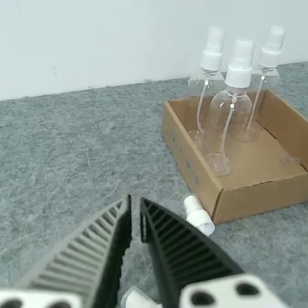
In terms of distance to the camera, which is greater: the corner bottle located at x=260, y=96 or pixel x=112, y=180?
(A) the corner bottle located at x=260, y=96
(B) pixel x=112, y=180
A
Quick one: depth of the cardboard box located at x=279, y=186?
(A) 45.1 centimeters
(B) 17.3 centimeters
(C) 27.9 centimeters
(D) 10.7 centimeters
C
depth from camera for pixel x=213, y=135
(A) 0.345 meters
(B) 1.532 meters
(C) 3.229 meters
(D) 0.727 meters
A
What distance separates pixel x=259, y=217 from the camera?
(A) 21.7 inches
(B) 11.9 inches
B
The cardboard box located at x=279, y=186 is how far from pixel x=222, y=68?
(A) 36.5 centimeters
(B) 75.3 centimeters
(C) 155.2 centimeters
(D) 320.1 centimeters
A
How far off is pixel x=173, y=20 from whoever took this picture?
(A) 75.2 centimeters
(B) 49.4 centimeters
B
